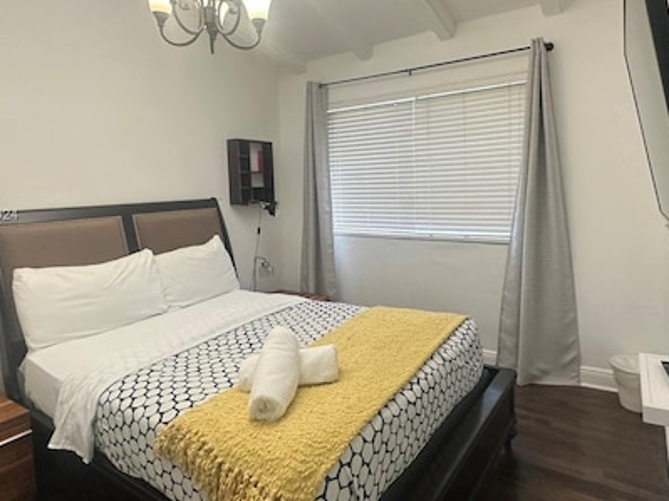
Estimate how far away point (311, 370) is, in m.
1.640
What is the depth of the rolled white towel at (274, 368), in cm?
148.4
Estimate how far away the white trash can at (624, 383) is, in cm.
263.1
